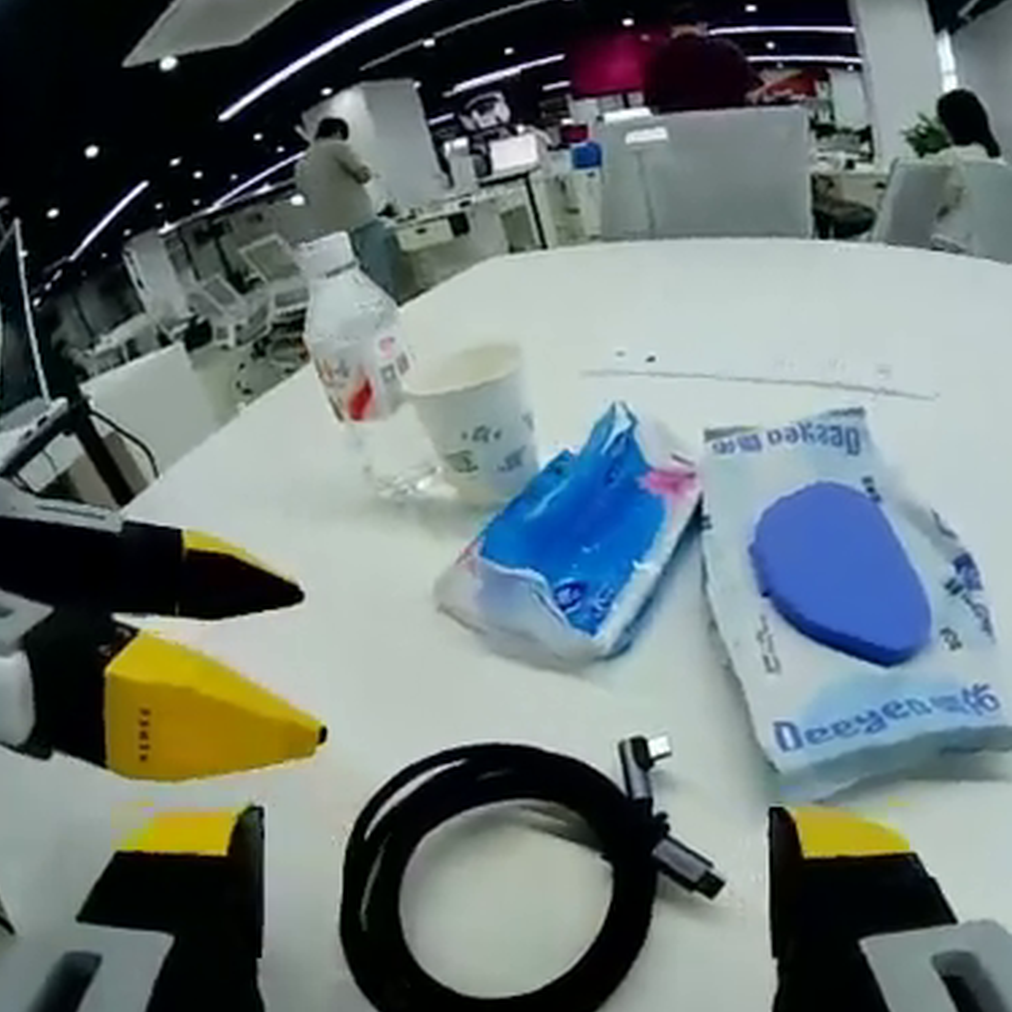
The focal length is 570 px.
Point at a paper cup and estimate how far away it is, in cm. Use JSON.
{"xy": [470, 400], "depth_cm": 30.0}
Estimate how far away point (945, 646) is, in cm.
18.7
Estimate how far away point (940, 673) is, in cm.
17.9
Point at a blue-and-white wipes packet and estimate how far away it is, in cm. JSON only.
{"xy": [843, 721], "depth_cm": 17.9}
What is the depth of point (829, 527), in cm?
25.6
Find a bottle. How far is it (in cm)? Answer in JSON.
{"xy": [357, 346], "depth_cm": 32.3}
